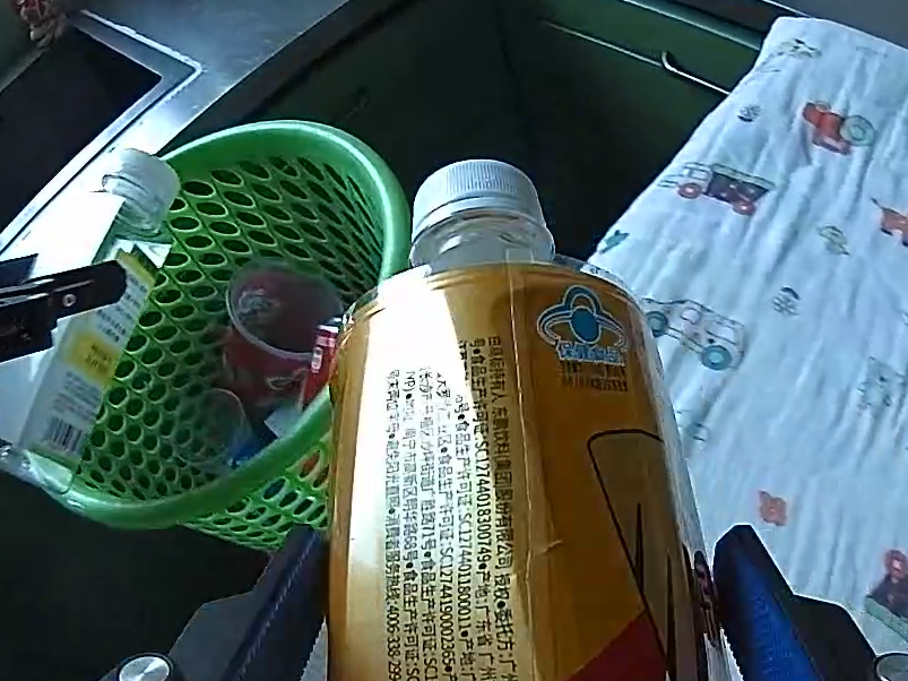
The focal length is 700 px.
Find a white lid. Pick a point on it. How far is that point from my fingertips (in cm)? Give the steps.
Where the fingertips would meet: pixel (522, 551), depth ~ 12.9 cm
White lid: pixel (459, 189), depth ~ 14.3 cm
Forward = object depth - fingertip depth = 14.3 - 12.9 = 1.4 cm
Right of the fingertips ~ -1.3 cm
Down from the fingertips ~ -7.2 cm
Straight-line distance = sqrt(forward**2 + right**2 + down**2) = sqrt(1.4**2 + (-1.3)**2 + (-7.2)**2) = 7.4 cm
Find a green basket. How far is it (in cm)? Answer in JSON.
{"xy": [302, 194], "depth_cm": 44.5}
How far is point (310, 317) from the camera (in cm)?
47.9
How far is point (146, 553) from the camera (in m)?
0.690
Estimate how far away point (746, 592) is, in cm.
9.7
